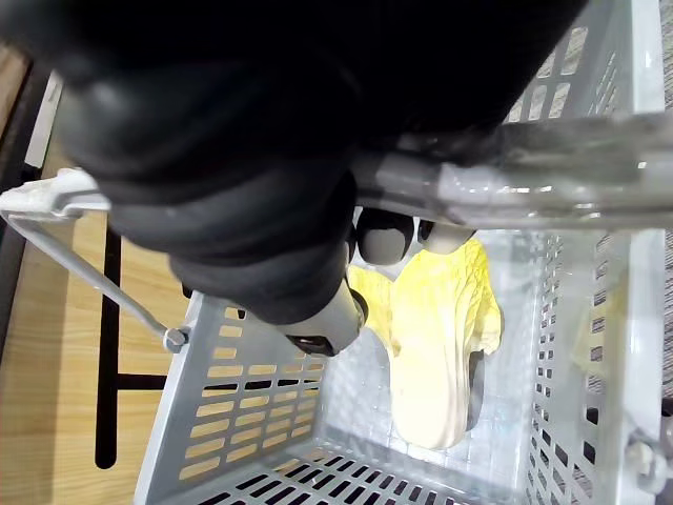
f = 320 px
nearer the camera, the point at (628, 296) or the pale perforated plastic basket at pixel (589, 348):
the point at (628, 296)
nearer the camera, the point at (321, 278) or the point at (220, 362):
the point at (321, 278)
nearer the camera, the point at (635, 379) or the point at (564, 77):
the point at (635, 379)
